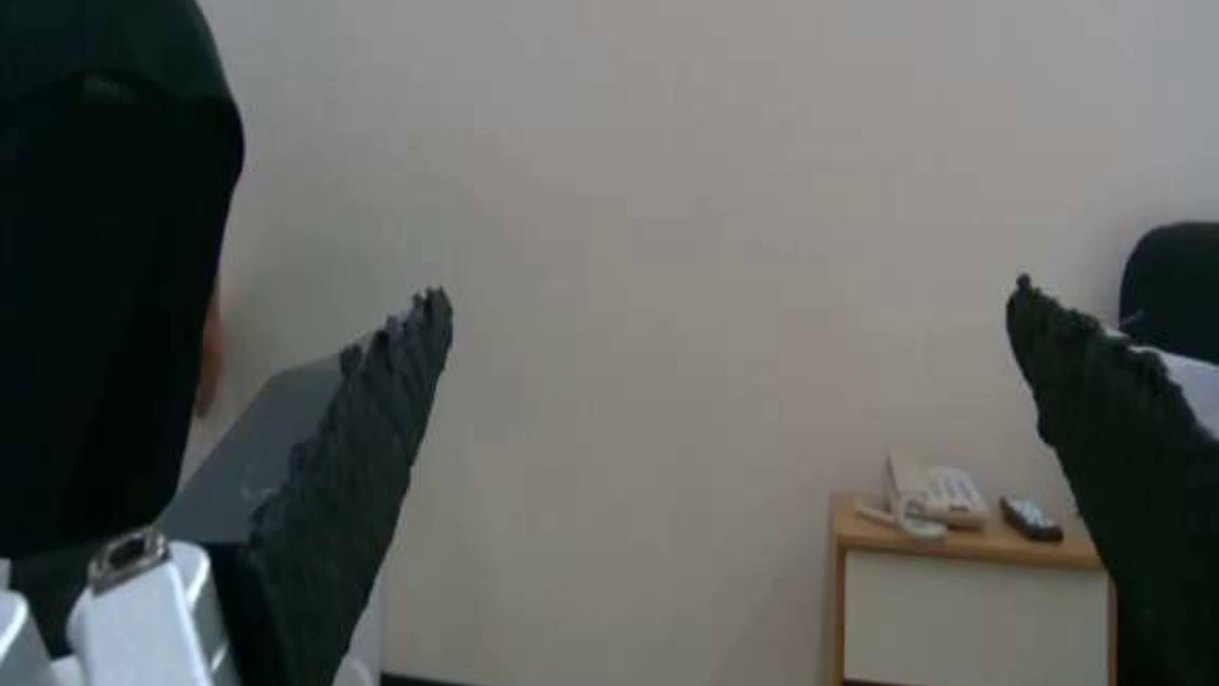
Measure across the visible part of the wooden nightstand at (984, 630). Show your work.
Physical span ≈ 39.7 cm
Edge pixels: (828, 630), (1113, 630)
Apparent span = 1113 - 828 = 285 px
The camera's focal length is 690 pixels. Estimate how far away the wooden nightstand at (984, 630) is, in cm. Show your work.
Depth = focal length × physical span / apparent span = 690 × 39.7 / 285 = 96.1 cm
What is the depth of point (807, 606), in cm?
139.3
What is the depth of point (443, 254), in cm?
155.4
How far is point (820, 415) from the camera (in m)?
1.392
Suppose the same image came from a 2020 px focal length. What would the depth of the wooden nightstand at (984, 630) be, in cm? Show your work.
Depth = focal length × physical span / apparent span = 2020 × 39.7 / 285 = 281.4 cm
